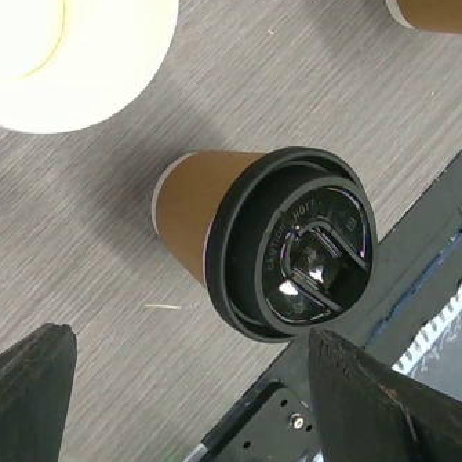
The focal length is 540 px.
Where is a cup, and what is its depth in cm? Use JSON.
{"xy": [272, 229], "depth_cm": 21.4}
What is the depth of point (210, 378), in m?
0.364
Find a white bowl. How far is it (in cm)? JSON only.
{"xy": [39, 33], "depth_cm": 23.1}
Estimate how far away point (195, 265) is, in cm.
23.9
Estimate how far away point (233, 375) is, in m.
0.374
